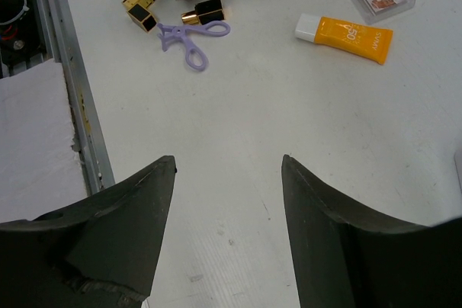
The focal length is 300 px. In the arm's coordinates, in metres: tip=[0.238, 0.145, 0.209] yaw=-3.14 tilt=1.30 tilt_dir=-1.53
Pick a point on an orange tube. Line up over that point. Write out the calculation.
Orange tube: pixel (348, 36)
Going straight down, the gripper lands at: (261, 215)
Offset right in the picture ≈ 0.113 m
Offset up in the picture ≈ 0.207 m
Picture right, in the arm's axes = (cos(yaw), sin(yaw)) = (cos(-3.14), sin(-3.14)) = (-1.000, -0.002)
Picture up, in the arm's axes = (-sin(yaw), cos(yaw)) = (0.002, -1.000)
Move = offset right × picture right + offset up × picture up = 0.113 × (-1.000, -0.002) + 0.207 × (0.002, -1.000) = (-0.113, -0.207) m
New position = tip + move = (0.238, 0.145) + (-0.113, -0.207) = (0.125, -0.062) m
Distance to move = √((-0.113)² + (-0.207)²) = 0.236 m
Lined up before moving (within 0.02 m)? 0.236 ≥ 0.02, so no
